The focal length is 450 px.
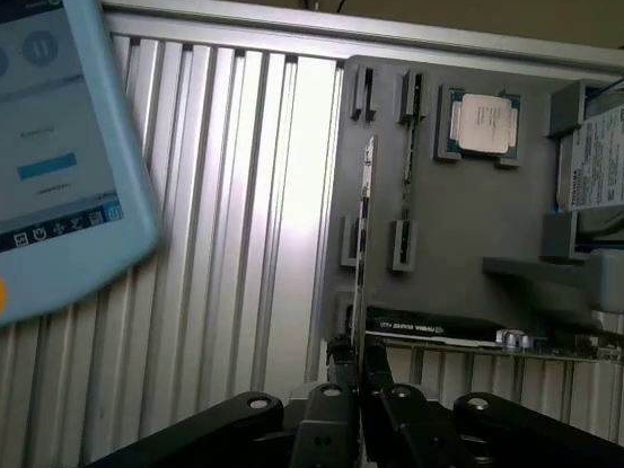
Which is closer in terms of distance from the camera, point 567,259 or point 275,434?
point 275,434

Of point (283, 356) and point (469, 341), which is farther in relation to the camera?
point (283, 356)

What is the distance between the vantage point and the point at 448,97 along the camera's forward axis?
0.313 m

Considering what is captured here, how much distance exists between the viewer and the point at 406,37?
1.101ft

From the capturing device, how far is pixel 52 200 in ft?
0.954

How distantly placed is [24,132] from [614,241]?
0.376 m

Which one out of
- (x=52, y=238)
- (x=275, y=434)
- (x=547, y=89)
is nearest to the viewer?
(x=275, y=434)

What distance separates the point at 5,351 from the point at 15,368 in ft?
0.047

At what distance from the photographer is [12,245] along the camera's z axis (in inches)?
11.43

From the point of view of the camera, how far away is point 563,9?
49.49 inches

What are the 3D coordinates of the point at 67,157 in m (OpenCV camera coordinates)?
(-0.161, -0.051, 0.292)

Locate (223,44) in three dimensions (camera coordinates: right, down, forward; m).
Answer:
(-0.067, -0.145, 0.336)

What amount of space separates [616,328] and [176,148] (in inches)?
14.17

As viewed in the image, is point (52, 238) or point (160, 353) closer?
point (52, 238)

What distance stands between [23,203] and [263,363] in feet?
0.643

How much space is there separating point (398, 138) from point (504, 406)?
0.246 m

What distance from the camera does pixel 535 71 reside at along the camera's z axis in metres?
0.335

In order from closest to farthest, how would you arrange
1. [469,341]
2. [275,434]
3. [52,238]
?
[275,434], [469,341], [52,238]

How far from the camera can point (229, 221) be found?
332 millimetres

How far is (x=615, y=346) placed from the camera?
0.251 m

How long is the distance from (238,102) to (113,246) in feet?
0.457

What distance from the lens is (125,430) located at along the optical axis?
32.5 cm

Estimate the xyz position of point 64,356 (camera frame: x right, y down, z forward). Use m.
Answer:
(-0.180, 0.090, 0.326)
